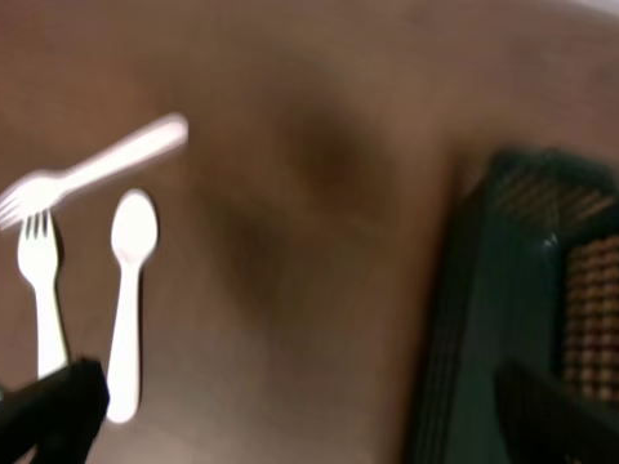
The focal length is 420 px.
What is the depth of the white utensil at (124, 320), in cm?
30.8
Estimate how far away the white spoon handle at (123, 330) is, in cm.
29.6
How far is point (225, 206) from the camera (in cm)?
34.2
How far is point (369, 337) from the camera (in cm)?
32.6
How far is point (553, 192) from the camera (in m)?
0.309
